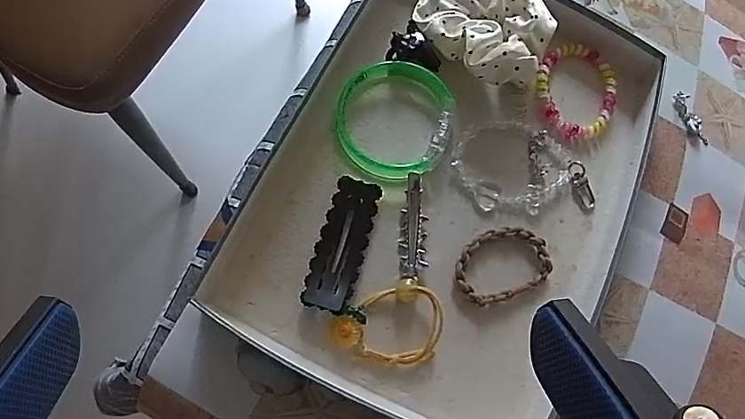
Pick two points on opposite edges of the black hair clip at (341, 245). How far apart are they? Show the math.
Real size ≈ 8.1 cm
Edge pixels: (322, 309), (361, 180)
Size in the image = √((361 − 322)² + (309 − 180)²) = 135 px
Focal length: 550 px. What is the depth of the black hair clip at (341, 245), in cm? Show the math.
Depth = focal length × real size / size in the image = 550 × 8.1 / 135 = 33.0 cm
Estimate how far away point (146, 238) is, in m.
0.923
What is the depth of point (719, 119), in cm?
34.8
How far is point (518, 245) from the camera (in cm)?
31.9
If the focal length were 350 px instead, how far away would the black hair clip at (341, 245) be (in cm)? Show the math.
Depth = focal length × real size / size in the image = 350 × 8.1 / 135 = 21.0 cm
